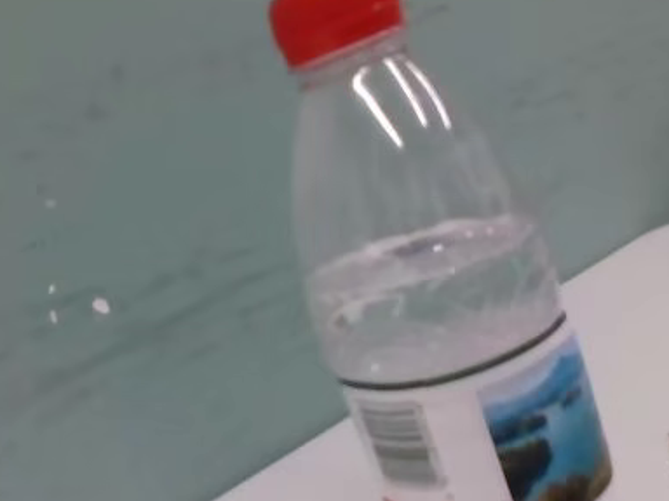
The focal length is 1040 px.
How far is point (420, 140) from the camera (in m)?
0.26
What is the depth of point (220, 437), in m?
0.57
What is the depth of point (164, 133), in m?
0.55
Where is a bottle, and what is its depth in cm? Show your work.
Pixel: (446, 338)
Opposite edges: (316, 332), (548, 257)
Size in the image = sqrt((548 - 316)^2 + (332 - 257)^2) = 244 px
Actual size: about 6.2 cm
Distance from the camera = focal length * actual size / size in the image = 1040 * 6.2 / 244 = 26.4 cm
